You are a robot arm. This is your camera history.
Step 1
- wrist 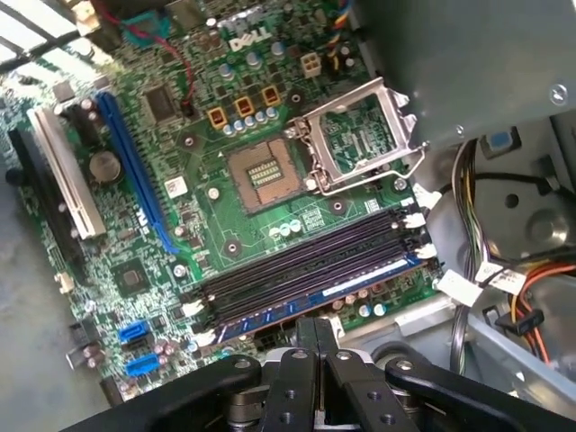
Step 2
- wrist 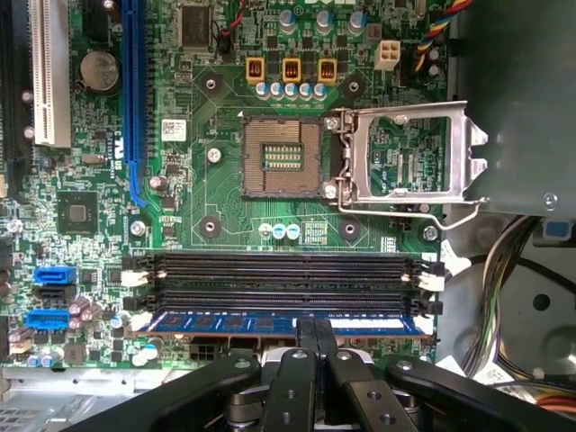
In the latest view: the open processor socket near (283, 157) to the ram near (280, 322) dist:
0.085 metres
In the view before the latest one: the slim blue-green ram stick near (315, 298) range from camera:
0.216 metres
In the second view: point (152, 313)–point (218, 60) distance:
0.136 metres
